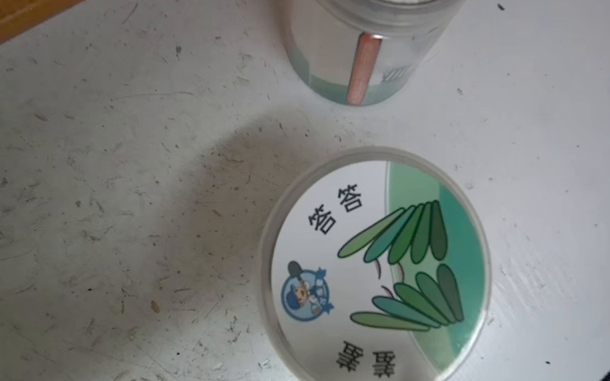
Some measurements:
What's the camera's distance to point <1, 212>? A rough figure will do. Tell me briefly.
=> Roughly 198 mm.
depth of point <399, 264>
A rough figure will do. Tell me briefly.
=> The depth is 120 mm.
In this picture, how far from the camera is point <423, 77>? A rough figure will do. Tell me briefly.
=> It's roughly 224 mm from the lens.
